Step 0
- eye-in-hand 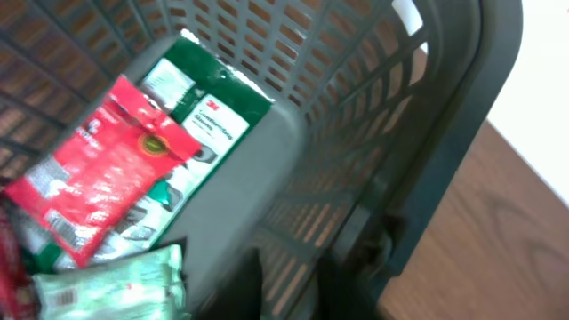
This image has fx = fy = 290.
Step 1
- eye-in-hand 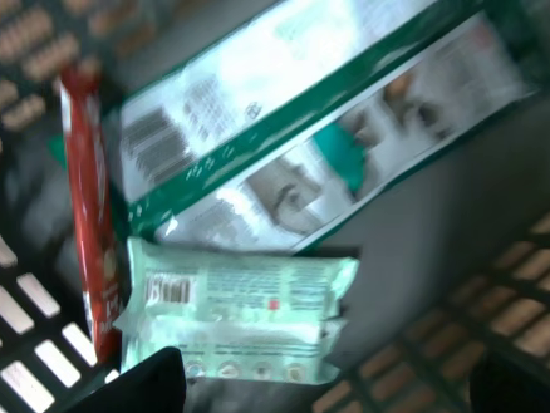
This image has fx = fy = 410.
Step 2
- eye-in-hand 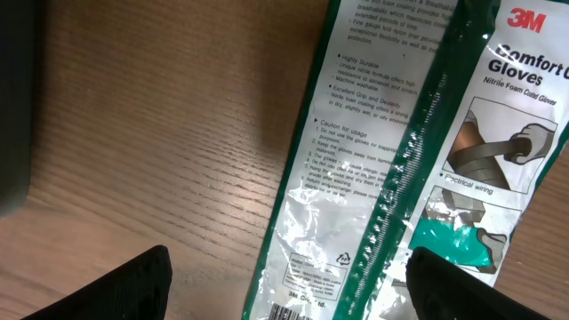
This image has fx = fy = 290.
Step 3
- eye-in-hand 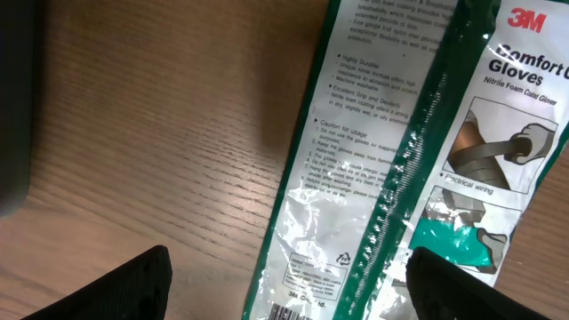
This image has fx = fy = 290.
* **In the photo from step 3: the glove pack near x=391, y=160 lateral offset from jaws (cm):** 5.5 right
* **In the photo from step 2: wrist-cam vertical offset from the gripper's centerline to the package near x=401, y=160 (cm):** 0.7 up
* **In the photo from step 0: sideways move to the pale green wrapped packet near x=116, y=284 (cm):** 17.0 left
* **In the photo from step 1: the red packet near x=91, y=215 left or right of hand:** left
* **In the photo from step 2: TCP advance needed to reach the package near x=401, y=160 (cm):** 6.3
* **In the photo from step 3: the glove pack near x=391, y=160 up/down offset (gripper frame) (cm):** 0.7 up
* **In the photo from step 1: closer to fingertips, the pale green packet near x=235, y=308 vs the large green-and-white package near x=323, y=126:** pale green packet
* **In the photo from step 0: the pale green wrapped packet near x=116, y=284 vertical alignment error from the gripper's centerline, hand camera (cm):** 16.5 down
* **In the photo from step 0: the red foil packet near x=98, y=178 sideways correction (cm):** 19.1 left
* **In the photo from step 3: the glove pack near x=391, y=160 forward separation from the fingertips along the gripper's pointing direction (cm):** 6.3
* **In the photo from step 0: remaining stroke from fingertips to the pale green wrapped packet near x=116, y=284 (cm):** 13.1
